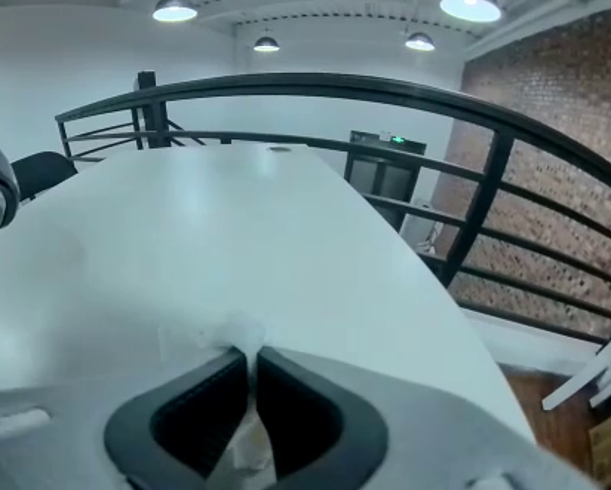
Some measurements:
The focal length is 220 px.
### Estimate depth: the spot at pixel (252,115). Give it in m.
around 5.41 metres

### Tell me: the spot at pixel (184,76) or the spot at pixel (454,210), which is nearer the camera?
the spot at pixel (184,76)

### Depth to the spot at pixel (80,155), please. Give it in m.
around 1.32 metres

